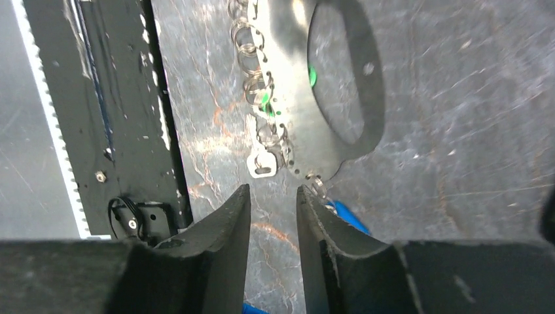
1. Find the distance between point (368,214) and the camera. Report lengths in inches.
Roughly 8.9 in
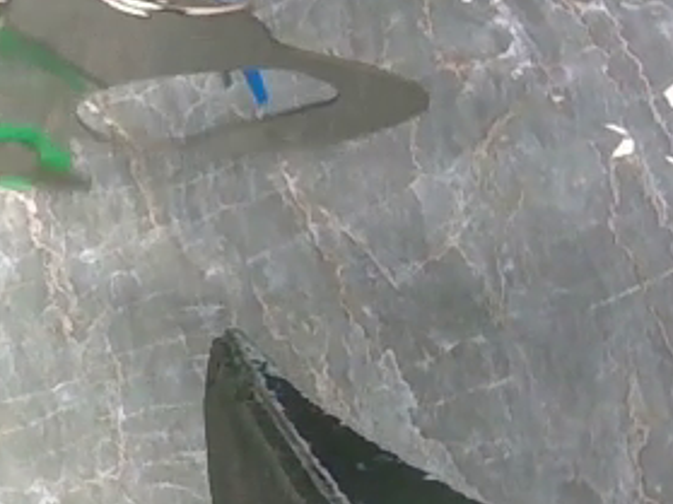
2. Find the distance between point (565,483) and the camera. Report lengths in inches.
Roughly 13.9 in
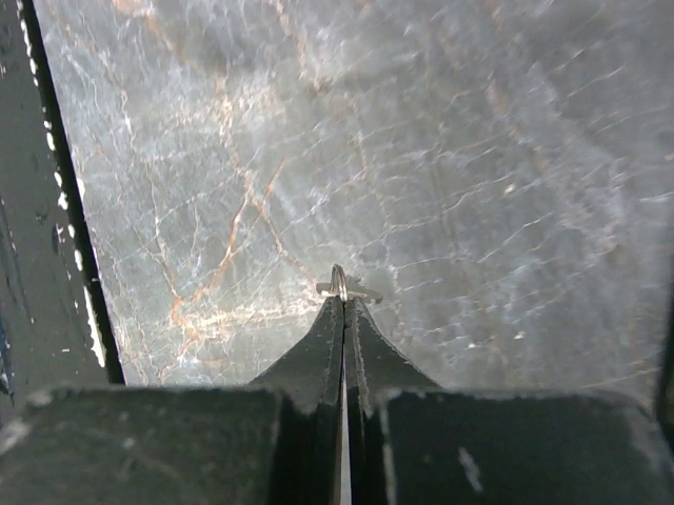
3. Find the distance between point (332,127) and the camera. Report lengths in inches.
Roughly 9.0 in
